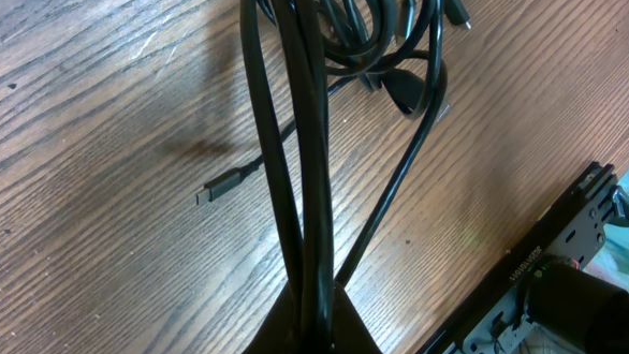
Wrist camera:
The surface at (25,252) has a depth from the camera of 0.186 metres.
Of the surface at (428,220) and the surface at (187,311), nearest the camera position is the surface at (187,311).
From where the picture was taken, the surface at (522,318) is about 0.329 metres away.
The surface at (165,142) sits 0.201 metres from the camera.
